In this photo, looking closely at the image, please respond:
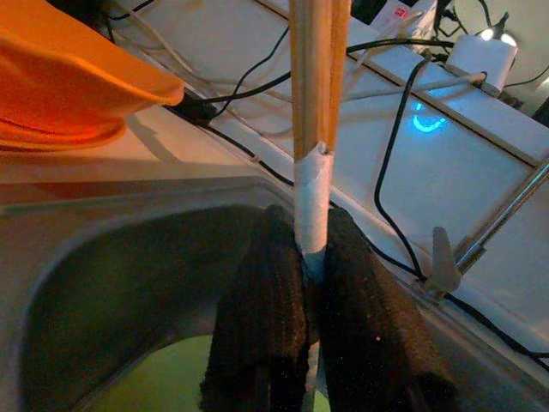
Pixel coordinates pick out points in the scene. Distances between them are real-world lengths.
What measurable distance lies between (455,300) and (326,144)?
451 millimetres

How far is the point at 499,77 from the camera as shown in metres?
0.38

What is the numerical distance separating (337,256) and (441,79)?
0.42m

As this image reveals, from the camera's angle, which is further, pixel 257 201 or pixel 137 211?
pixel 257 201

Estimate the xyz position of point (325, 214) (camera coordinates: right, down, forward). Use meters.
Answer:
(0.010, 0.003, 0.069)

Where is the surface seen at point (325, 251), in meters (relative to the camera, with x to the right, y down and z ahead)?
(0.011, 0.011, 0.074)

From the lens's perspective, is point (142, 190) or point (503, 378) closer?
point (142, 190)

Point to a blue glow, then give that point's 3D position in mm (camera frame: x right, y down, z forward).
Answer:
(429,120), at (200, -104, 438)

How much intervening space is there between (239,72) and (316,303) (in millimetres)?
487

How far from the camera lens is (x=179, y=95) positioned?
0.25 meters

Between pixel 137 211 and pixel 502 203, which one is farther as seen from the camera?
pixel 502 203

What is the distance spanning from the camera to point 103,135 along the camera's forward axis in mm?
259

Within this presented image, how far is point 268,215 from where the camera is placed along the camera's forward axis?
80mm

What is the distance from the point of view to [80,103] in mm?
203

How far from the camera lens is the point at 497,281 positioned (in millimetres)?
432

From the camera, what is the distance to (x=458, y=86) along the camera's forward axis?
1.329 ft

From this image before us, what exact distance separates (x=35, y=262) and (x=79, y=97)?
0.10 meters

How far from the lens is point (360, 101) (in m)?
0.47
